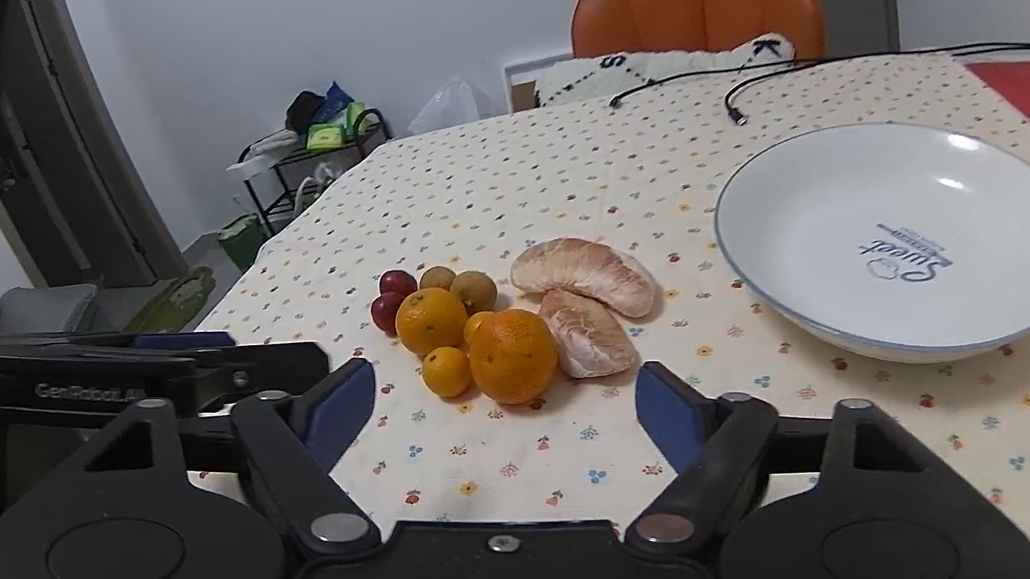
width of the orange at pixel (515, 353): 0.04 m
